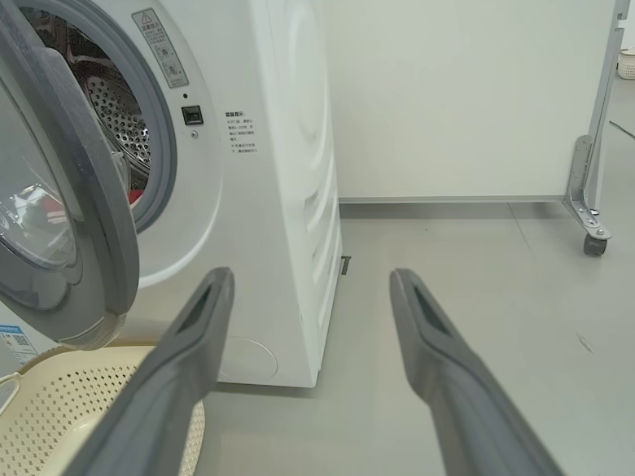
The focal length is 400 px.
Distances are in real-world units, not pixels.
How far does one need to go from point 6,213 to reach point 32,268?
0.104 meters

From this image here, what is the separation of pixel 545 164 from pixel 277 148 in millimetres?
840

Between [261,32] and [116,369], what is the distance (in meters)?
0.526

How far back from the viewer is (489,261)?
3.217 feet

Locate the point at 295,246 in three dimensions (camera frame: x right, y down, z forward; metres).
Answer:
(-0.030, 0.011, 0.524)

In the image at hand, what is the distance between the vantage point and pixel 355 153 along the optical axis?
1.067 m

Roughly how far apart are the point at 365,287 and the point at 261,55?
617 millimetres

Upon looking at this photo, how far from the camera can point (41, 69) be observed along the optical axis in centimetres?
26.5

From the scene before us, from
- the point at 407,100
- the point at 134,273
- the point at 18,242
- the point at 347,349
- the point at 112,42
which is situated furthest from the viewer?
the point at 407,100

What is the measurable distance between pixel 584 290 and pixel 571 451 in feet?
1.362

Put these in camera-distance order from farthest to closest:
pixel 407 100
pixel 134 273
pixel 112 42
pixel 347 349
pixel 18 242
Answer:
pixel 407 100 > pixel 347 349 > pixel 18 242 > pixel 112 42 > pixel 134 273

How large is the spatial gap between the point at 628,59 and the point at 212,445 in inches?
114.58

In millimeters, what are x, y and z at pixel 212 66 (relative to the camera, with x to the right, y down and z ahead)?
(-106, -171, 414)

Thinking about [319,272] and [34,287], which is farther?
[319,272]

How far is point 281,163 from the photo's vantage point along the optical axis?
464mm

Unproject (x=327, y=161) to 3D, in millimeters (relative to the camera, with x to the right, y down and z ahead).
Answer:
(18, -145, 784)

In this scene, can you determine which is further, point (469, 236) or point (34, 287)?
point (469, 236)

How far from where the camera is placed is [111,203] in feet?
0.995

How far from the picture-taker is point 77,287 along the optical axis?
1.255 ft

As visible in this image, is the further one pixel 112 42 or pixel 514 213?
pixel 514 213

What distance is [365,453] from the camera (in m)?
0.564

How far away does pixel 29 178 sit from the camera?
56.8cm

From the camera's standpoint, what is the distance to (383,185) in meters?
1.105
